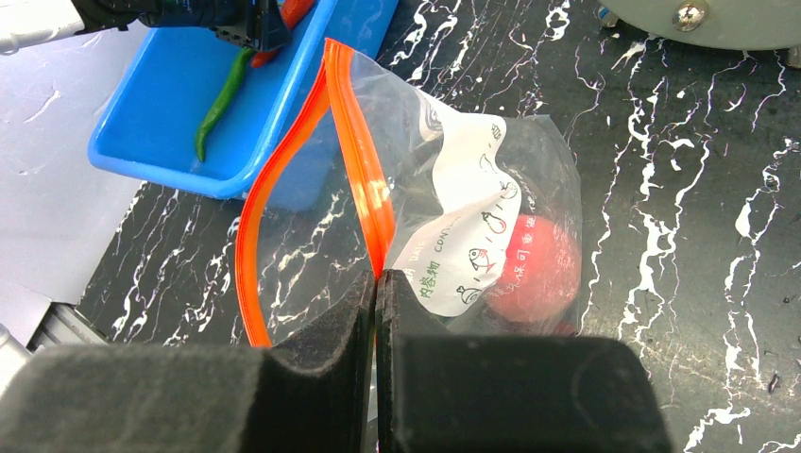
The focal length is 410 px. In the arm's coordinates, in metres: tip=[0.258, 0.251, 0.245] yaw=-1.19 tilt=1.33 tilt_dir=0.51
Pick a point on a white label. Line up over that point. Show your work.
White label: at (476, 203)
Going straight down, the gripper lands at: (508, 351)
Offset right in the picture: about 0.027 m (as if seen from straight overhead; perspective puts the point's pixel left of the landing spot)
Offset up in the picture: about 0.048 m
Picture right, in the arm's axes = (cos(yaw), sin(yaw)) = (cos(-1.19), sin(-1.19)) = (0.372, -0.928)
Picture up, in the arm's axes = (-sin(yaw), cos(yaw)) = (0.928, 0.372)
Move = offset right * picture right + offset up * picture up = 0.027 * (0.372, -0.928) + 0.048 * (0.928, 0.372) = (0.055, -0.007) m
New position = tip + move = (0.258, 0.251) + (0.055, -0.007) = (0.313, 0.244) m
Distance to move = sqrt(0.055^2 + (-0.007)^2) = 0.055 m
Lined up already (within 0.02 m)? 0.055 >= 0.02, so no
